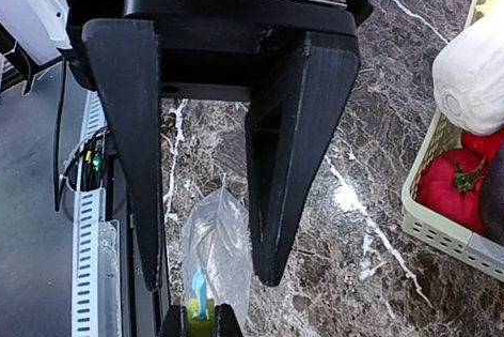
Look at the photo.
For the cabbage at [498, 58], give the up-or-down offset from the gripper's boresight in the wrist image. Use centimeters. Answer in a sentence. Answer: On the wrist cam picture, the cabbage at [498, 58] is away from where the fingers aim, vertically, by 5.2 centimetres up.
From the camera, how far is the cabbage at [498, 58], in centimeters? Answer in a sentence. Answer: The depth of the cabbage at [498, 58] is 19.6 centimetres.
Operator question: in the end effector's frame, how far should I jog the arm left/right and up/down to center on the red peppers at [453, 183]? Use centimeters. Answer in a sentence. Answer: To center the red peppers at [453, 183] on the tool axis, the gripper moves 20.1 centimetres right and 5.2 centimetres down.
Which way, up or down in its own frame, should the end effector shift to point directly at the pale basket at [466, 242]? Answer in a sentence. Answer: For pointing at the pale basket at [466, 242], the required vertical shift in gripper coordinates is down.
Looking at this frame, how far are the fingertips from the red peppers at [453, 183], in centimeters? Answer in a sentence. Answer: From the fingertips, the distance to the red peppers at [453, 183] comes to 25.1 centimetres.
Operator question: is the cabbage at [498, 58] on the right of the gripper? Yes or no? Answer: Yes
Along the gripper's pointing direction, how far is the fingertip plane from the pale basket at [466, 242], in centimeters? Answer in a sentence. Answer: The pale basket at [466, 242] lies ahead of the gripper tips, along the gripper axis, by 8.9 centimetres.
